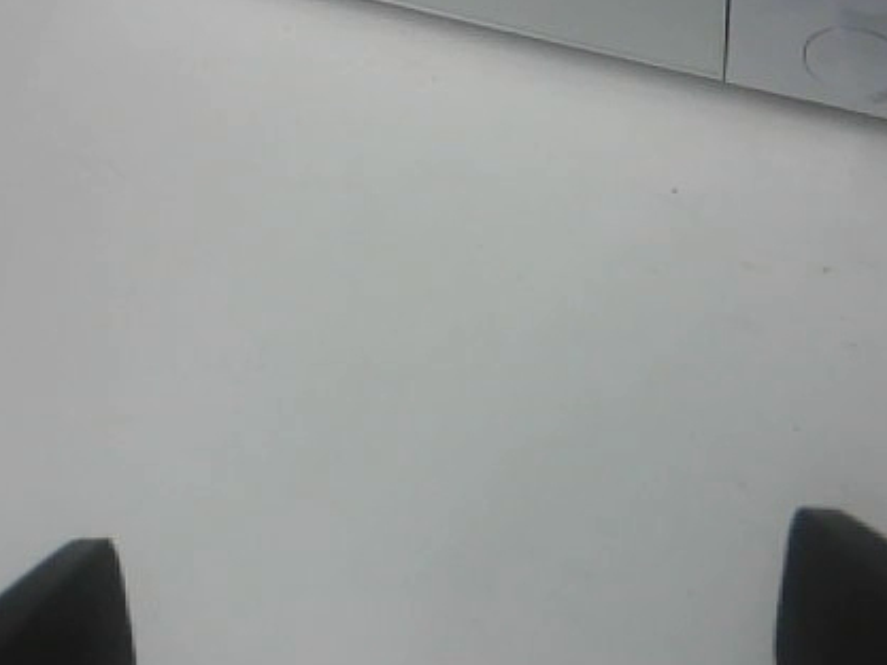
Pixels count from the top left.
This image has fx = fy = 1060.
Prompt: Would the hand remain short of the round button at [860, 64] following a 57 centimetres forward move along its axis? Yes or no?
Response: no

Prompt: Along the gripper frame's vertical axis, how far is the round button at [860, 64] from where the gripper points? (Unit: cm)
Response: 2.5 up

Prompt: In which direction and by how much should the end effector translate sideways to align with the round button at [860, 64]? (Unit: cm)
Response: 15.1 right

